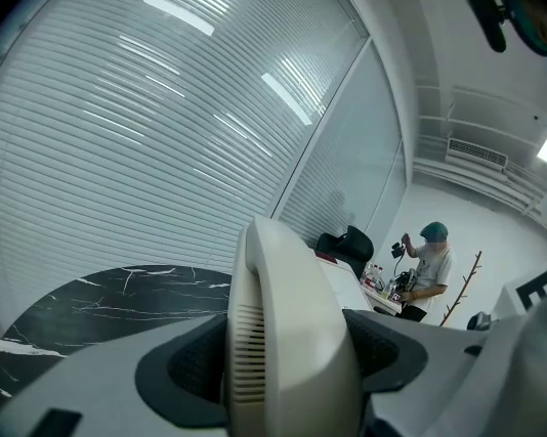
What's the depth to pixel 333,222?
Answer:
93.4 centimetres
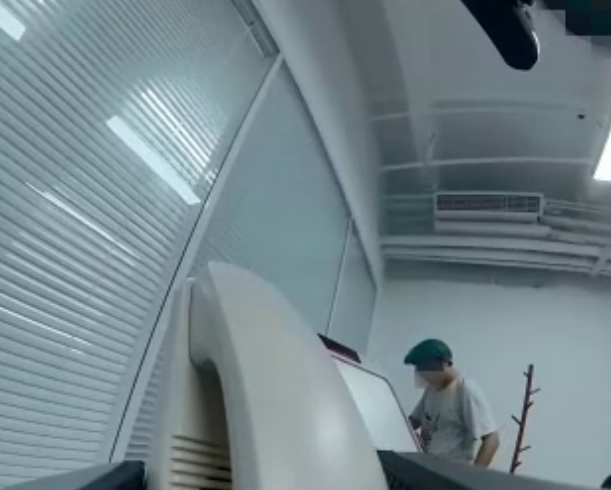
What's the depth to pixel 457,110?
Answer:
211.8 centimetres
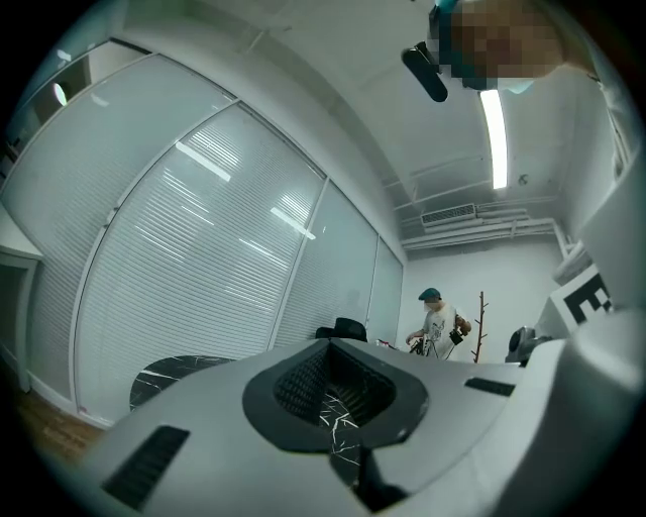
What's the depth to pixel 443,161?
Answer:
161.1 centimetres
